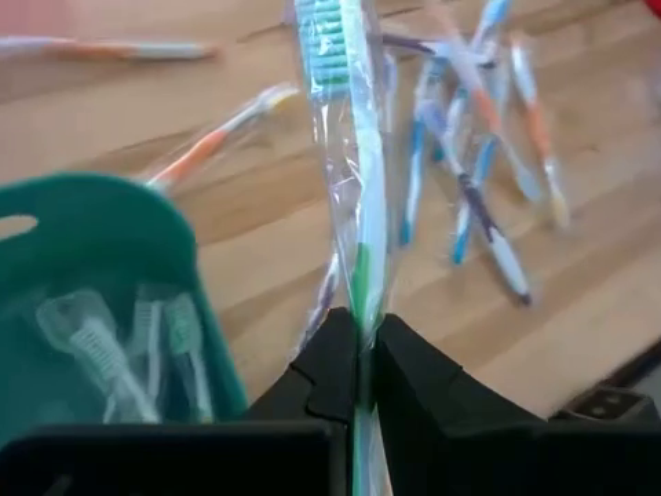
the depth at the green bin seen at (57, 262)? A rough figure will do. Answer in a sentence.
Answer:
In camera coordinates, the green bin seen at (57, 262) has a depth of 25 cm.
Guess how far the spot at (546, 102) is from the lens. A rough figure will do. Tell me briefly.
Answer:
The spot at (546, 102) sits 43 cm from the camera.
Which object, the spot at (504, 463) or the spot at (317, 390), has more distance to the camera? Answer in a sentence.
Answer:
For the spot at (504, 463) versus the spot at (317, 390), the deeper object is the spot at (317, 390).
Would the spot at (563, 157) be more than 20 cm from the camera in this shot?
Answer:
yes
